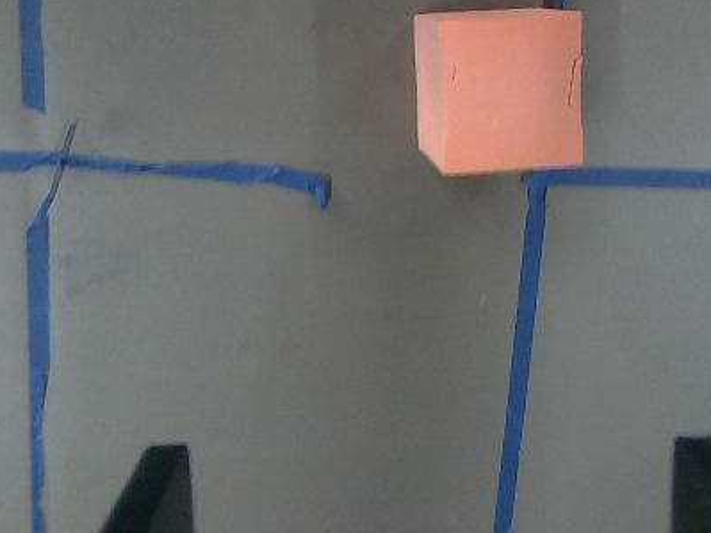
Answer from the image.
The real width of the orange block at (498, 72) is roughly 71 mm.
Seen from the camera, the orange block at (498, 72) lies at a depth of 329 mm.
